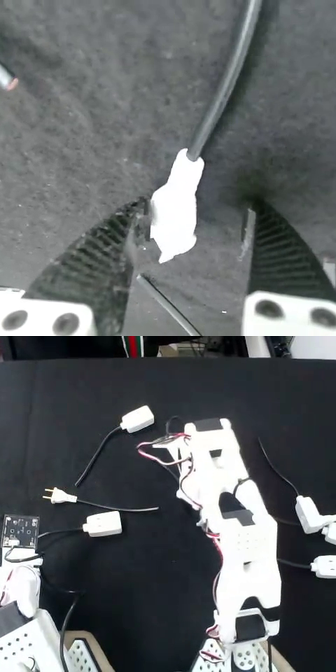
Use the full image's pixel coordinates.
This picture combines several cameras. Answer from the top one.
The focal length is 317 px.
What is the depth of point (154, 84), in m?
0.09
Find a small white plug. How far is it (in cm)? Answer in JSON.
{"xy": [173, 213], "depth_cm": 12.6}
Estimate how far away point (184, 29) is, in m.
0.08
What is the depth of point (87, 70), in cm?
9.6
